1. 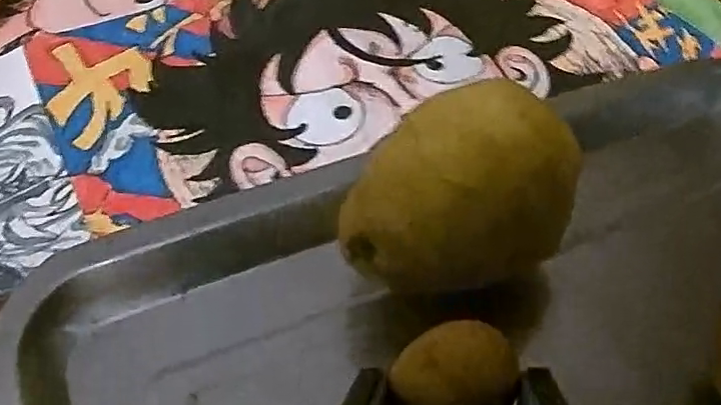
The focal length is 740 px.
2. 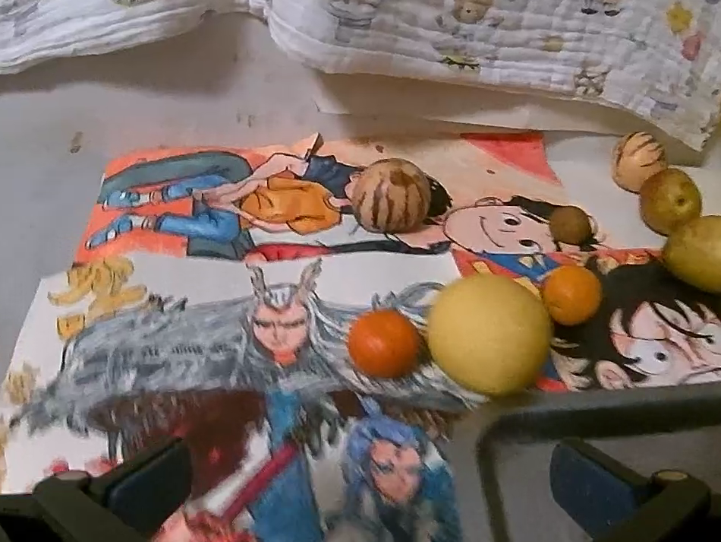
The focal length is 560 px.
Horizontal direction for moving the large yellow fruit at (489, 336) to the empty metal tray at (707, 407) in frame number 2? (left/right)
right

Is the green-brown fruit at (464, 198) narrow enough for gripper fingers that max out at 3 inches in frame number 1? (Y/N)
Y

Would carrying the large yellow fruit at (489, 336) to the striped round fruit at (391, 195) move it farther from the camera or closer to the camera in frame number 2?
farther

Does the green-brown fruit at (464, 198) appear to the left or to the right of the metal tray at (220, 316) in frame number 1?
right

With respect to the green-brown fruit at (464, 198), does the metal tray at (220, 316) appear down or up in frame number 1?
down

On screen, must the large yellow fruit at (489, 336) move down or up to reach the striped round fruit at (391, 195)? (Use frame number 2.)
up

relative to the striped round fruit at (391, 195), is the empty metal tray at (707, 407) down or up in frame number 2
down

